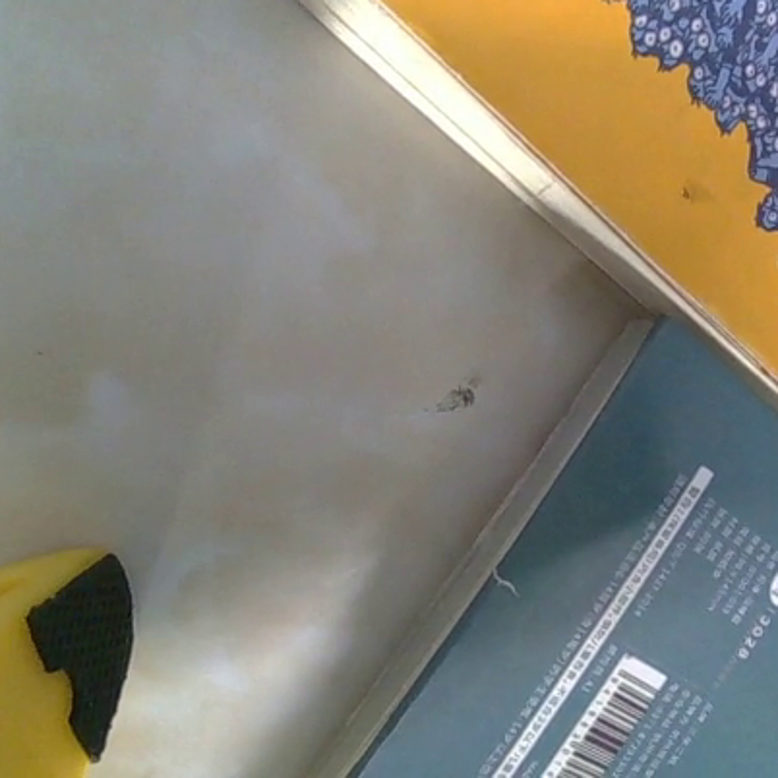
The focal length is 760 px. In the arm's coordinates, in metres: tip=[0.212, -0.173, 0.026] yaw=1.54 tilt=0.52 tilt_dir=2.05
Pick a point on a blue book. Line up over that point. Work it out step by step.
Blue book: at (635, 622)
Spot straight below the gripper: (470, 580)
Offset right in the image ≈ 0.024 m
Offset up in the image ≈ -0.011 m
Image right, in the arm's axes = (cos(yaw), sin(yaw)) = (cos(1.54), sin(1.54)) = (0.031, 1.000)
Image up, in the arm's axes = (-sin(yaw), cos(yaw)) = (-1.000, 0.031)
Move = offset right · image right + offset up · image up = 0.024 · (0.031, 1.000) + (-0.011) · (-1.000, 0.031) = (0.012, 0.024) m
Target = tip + move = (0.212, -0.173) + (0.012, 0.024) = (0.224, -0.149) m
Distance to move = √(0.012² + 0.024²) = 0.027 m
Lined up before the move (within 0.02 m)? 0.027 ≥ 0.02, so no
